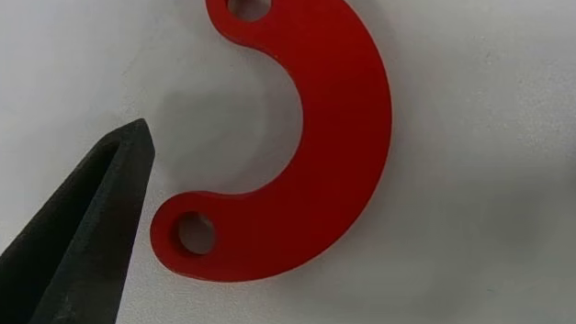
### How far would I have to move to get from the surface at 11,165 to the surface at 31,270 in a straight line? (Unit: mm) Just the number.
57

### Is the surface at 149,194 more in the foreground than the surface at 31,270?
No.

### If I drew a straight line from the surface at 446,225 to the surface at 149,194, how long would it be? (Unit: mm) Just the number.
65

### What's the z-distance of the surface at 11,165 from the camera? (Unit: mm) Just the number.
137

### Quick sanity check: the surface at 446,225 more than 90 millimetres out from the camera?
Yes.

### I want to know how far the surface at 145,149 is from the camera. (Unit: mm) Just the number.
121

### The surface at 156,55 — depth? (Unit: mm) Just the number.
132

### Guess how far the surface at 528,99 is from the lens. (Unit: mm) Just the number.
121

